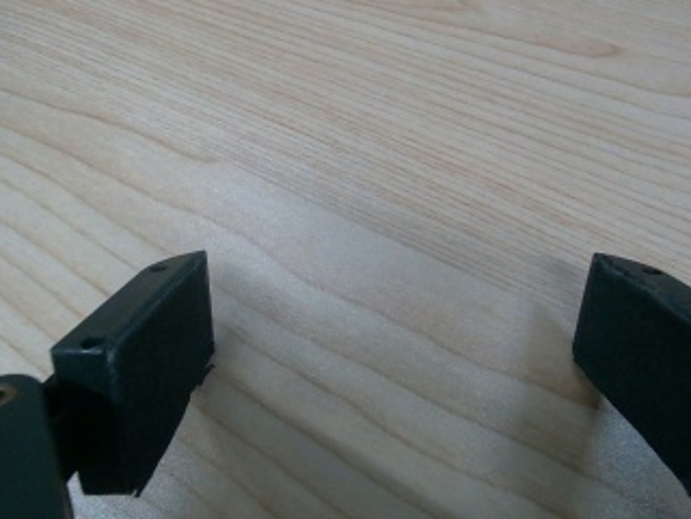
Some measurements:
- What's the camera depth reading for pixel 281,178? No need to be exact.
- That's 123 millimeters.
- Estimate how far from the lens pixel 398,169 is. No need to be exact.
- Around 124 millimeters.
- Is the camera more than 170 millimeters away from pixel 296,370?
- No.
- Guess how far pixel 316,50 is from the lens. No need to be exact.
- The camera is 146 millimeters from pixel 316,50.
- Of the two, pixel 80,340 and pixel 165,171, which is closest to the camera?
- It looks like pixel 80,340 is nearer.
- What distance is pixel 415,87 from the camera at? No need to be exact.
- That's 138 millimeters.
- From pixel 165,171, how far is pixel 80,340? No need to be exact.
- Just about 73 millimeters.
